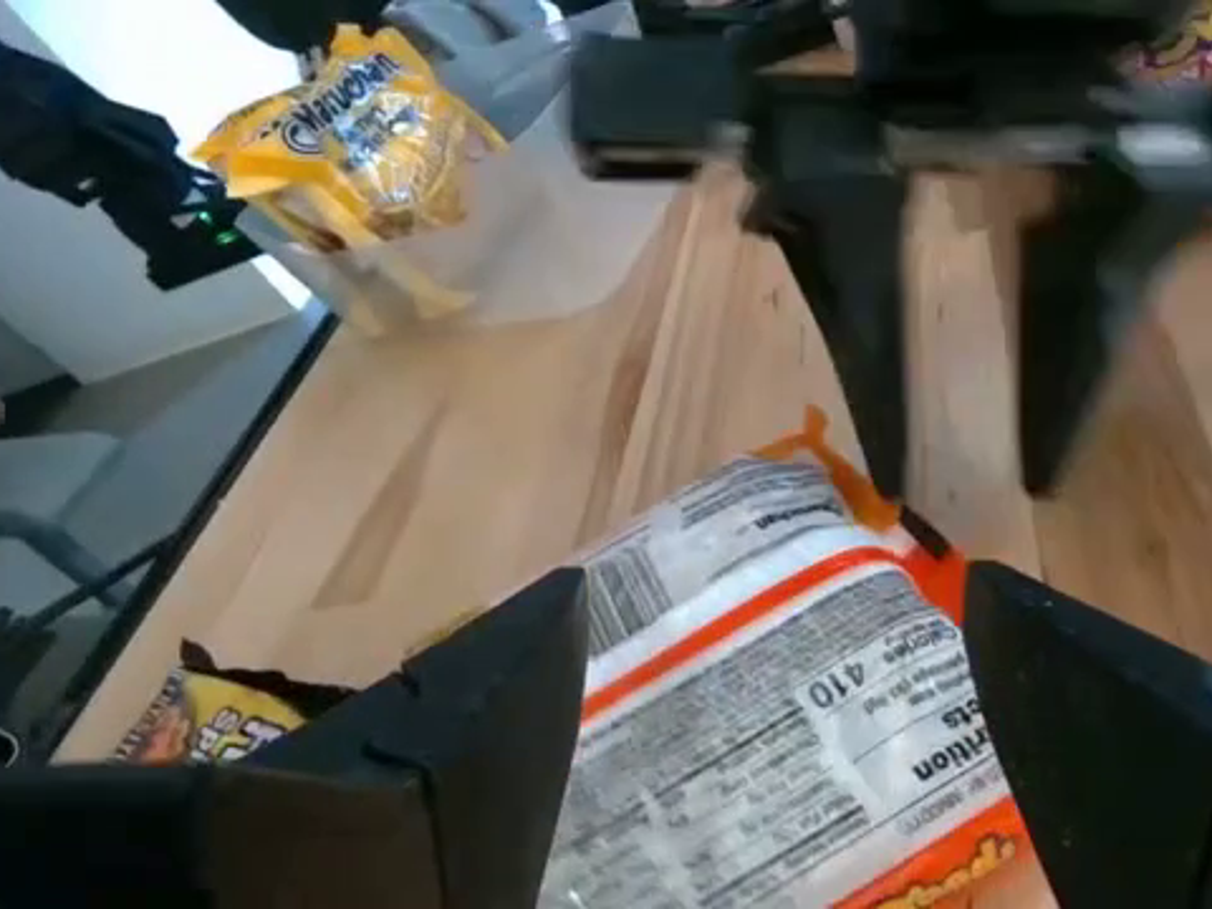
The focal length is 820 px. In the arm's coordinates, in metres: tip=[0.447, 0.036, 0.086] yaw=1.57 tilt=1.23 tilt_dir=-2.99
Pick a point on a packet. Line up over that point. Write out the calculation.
Packet: at (771, 733)
Going straight down, the gripper lands at: (902, 804)
Gap right in the image ≈ -0.022 m
Gap up in the image ≈ 0.015 m
Image right, in the arm's axes = (cos(yaw), sin(yaw)) = (cos(1.57), sin(1.57)) = (0.001, 1.000)
Image up, in the arm's axes = (-sin(yaw), cos(yaw)) = (-1.000, 0.001)
Move = gap right × image right + gap up × image up = -0.022 × (0.001, 1.000) + 0.015 × (-1.000, 0.001) = (-0.015, -0.022) m
New position = tip + move = (0.447, 0.036) + (-0.015, -0.022) = (0.432, 0.014) m
Distance to move = √((-0.015)² + (-0.022)²) = 0.027 m
Lined up to begin with (within 0.02 m)? 0.027 ≥ 0.02, so no
